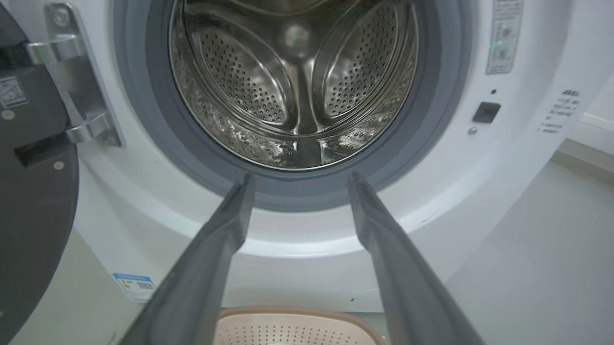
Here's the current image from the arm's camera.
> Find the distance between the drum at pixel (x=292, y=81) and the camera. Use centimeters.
60.3 cm
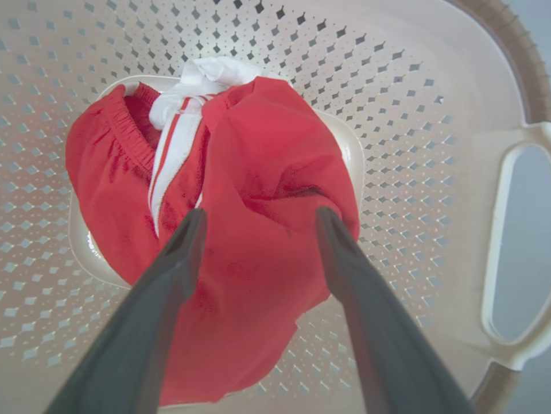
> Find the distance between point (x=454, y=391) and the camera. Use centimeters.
5.3 cm
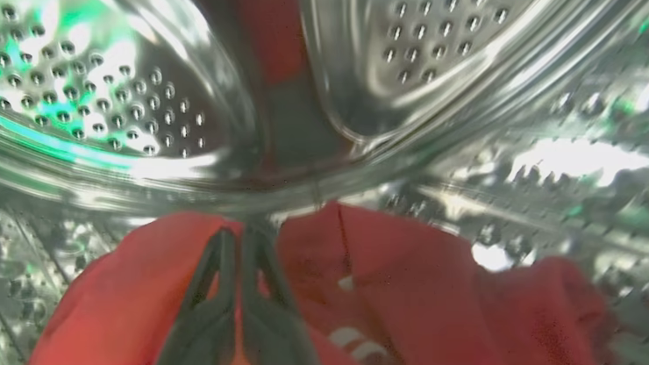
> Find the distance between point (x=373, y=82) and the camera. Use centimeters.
32.5 cm
